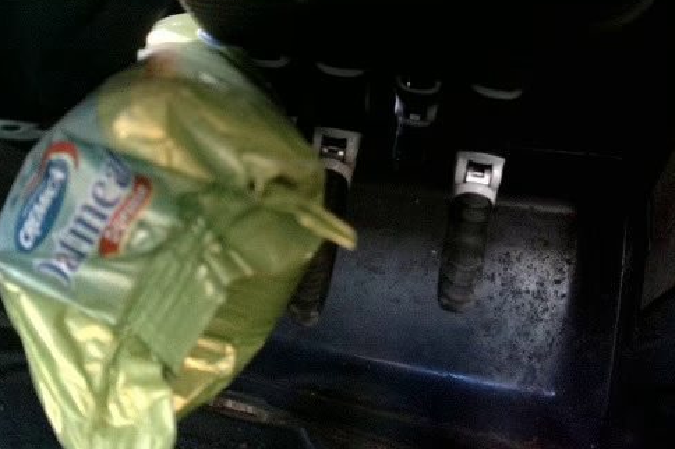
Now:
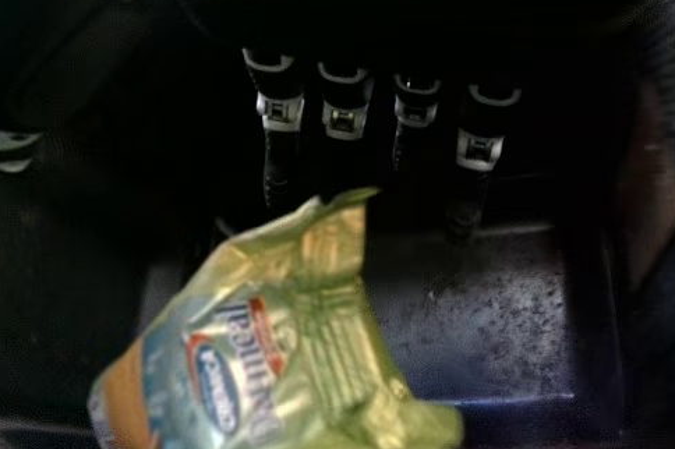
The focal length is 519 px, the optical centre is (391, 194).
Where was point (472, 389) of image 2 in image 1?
[453, 361]
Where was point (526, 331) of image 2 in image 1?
[523, 314]
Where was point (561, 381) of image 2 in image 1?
[546, 375]
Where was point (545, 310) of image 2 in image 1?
[548, 297]
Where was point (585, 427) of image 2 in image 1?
[557, 429]
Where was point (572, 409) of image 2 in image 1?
[550, 407]
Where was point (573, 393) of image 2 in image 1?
[555, 392]
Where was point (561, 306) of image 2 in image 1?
[565, 297]
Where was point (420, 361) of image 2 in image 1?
[408, 320]
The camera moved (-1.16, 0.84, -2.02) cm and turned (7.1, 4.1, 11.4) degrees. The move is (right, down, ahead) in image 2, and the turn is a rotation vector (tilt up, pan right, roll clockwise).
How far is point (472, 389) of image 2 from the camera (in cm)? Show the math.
Match in image 1: (453, 361)
Lens distortion: too large to triangulate
Depth: about 32.3 cm
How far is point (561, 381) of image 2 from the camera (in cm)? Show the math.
Match in image 1: (546, 375)
Lens distortion: too large to triangulate
Depth: about 30.9 cm
